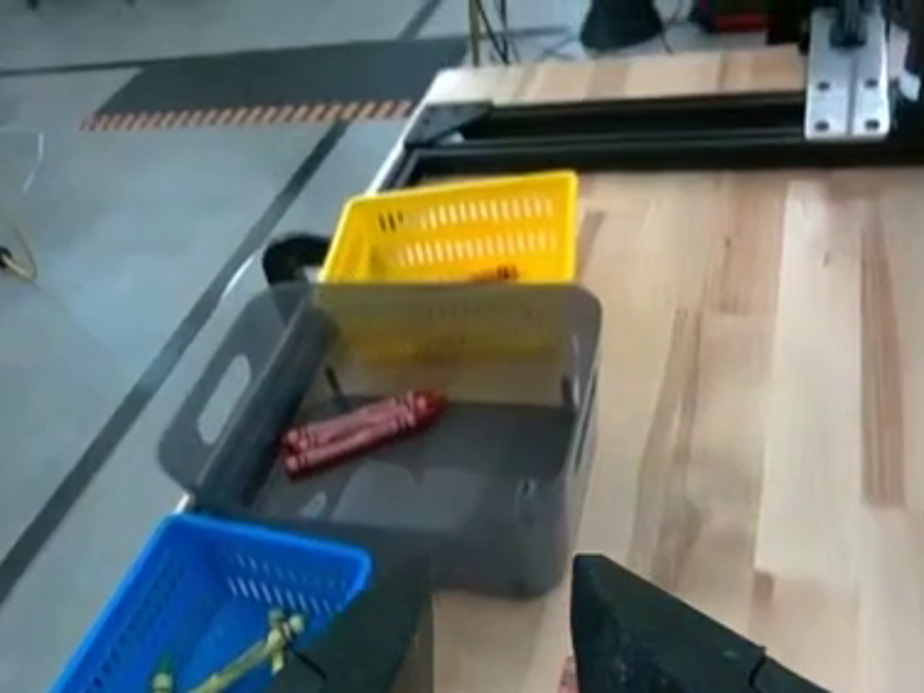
How far is the blue bin @ column 217, row 642 from the fingertips, broken down into sideways, up-down and forward-back (cm)? Left: 11.7 cm, down: 16.8 cm, forward: 23.9 cm.
Would the gripper still be short of the grey bin @ column 374, row 468 after advancing 40 cm in the direction it points? No.
Sideways distance, fingertips to the grey bin @ column 374, row 468 (cm)? Left: 4.4 cm.
